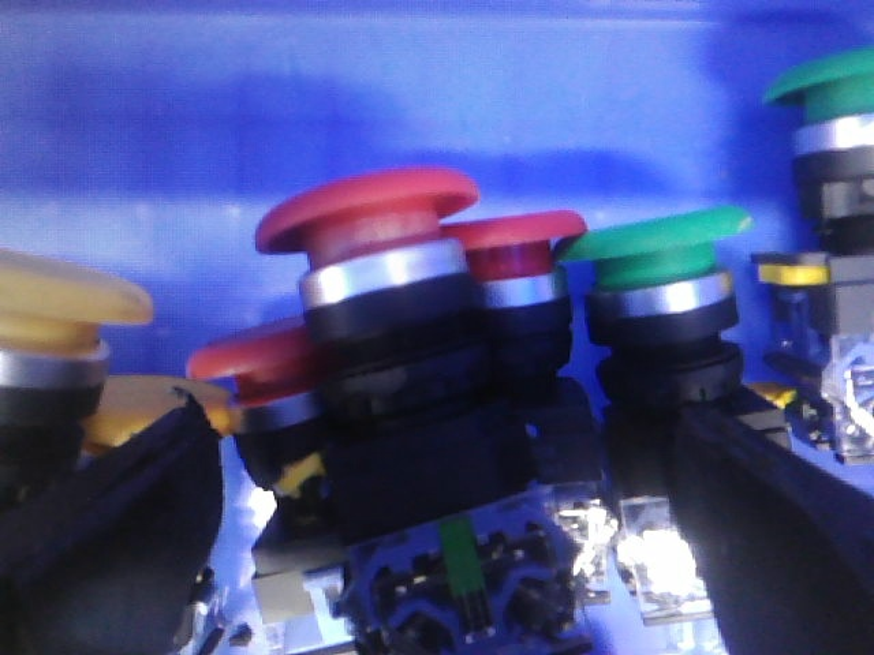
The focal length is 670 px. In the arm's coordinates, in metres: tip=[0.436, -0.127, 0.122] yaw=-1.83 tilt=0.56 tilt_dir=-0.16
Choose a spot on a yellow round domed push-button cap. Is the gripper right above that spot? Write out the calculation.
Yellow round domed push-button cap: pixel (56, 303)
Where the gripper would land: (435, 490)
Error right in the picture ≈ -0.057 m
Error up in the picture ≈ 0.026 m
Picture right, in the arm's axes = (cos(yaw), sin(yaw)) = (cos(-1.83), sin(-1.83)) = (-0.256, -0.967)
Picture up, in the arm's axes = (-sin(yaw), cos(yaw)) = (0.967, -0.256)
Move = error right × picture right + error up × picture up = -0.057 × (-0.256, -0.967) + 0.026 × (0.967, -0.256) = (0.040, 0.048) m
Goal = tip + move = (0.436, -0.127) + (0.040, 0.048) = (0.476, -0.079) m
Distance to move = √(0.040² + 0.048²) = 0.062 m
Lined up (within 0.02 m)? 0.062 ≥ 0.02, so no
